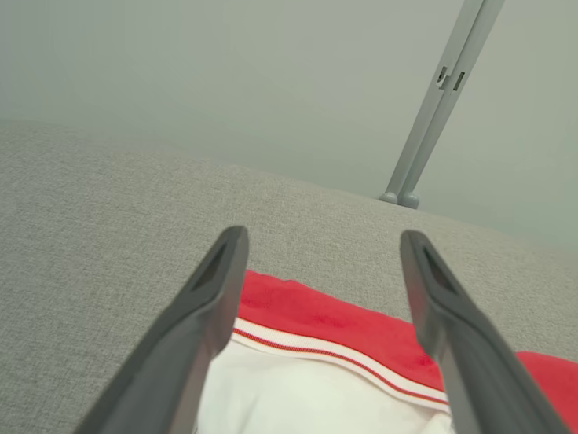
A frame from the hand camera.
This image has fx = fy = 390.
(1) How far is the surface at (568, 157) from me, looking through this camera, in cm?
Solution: 72.7
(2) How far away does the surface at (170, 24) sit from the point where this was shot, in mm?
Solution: 616
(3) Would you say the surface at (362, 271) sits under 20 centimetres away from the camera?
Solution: No.
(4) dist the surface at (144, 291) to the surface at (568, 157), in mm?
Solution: 827
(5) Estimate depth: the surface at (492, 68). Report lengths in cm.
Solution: 64.7
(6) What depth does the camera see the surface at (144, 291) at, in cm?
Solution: 24.2
